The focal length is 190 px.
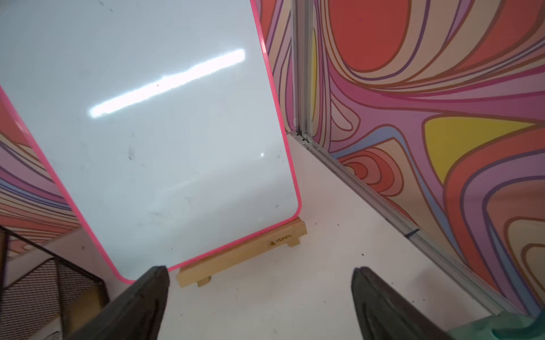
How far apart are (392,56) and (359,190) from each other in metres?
0.23

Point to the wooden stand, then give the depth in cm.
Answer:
(245,253), 28.7 cm

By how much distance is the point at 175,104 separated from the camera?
9.22 inches

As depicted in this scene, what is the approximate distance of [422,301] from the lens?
253 mm

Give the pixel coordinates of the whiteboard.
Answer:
[148,132]

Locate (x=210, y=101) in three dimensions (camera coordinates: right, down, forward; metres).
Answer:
(-0.069, -0.082, 0.242)

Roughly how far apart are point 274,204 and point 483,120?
0.917ft

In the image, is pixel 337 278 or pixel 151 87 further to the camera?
pixel 337 278

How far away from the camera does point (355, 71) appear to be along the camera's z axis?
1.187 ft

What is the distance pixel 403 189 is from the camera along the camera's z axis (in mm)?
352

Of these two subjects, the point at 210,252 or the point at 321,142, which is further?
the point at 321,142

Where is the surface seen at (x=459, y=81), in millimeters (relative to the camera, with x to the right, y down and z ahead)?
(244, -103, 237)

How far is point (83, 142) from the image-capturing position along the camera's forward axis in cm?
22.1

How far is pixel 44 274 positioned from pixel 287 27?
0.61 m

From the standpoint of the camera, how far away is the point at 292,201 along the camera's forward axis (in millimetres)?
302

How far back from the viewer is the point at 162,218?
0.26 meters

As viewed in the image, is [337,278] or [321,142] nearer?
[337,278]

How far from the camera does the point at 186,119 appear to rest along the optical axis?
0.24 metres

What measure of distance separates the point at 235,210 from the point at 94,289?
0.876 feet
